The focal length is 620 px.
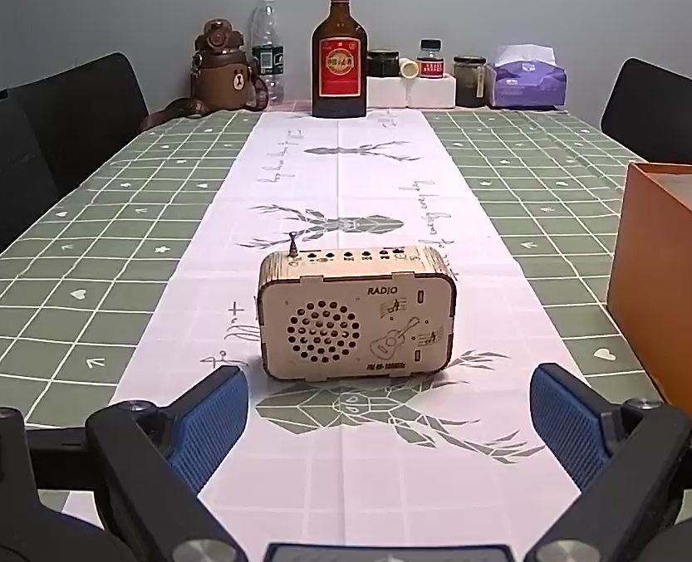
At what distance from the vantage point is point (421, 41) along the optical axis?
1150 millimetres

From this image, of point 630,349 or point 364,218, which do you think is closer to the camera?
point 630,349

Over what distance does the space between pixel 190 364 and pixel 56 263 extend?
22.5 cm

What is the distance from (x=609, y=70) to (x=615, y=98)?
19.3cm

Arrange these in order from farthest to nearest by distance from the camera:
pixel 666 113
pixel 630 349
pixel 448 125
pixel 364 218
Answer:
pixel 448 125 > pixel 666 113 > pixel 364 218 > pixel 630 349

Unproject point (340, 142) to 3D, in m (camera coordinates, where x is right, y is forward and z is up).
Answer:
(-0.010, 0.903, 0.204)

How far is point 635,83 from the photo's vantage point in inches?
38.98

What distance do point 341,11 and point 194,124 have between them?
0.322 metres

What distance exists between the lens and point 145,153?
0.872 meters

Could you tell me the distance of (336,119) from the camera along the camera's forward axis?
1.052 metres

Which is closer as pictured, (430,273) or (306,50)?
(430,273)

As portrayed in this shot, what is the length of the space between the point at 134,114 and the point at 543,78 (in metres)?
0.775

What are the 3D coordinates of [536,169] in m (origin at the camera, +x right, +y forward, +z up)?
(0.252, 0.786, 0.146)

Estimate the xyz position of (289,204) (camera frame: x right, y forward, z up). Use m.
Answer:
(-0.062, 0.671, 0.082)

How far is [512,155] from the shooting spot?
85.6 centimetres

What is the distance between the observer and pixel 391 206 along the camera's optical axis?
0.662m

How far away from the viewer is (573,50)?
1.184m

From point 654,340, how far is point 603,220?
0.283 metres

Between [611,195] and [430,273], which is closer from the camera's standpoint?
[430,273]

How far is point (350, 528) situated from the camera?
275 mm

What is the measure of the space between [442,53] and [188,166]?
63.7 centimetres

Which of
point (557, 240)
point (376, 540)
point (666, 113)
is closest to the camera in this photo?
point (376, 540)

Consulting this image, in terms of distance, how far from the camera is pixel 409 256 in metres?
0.370
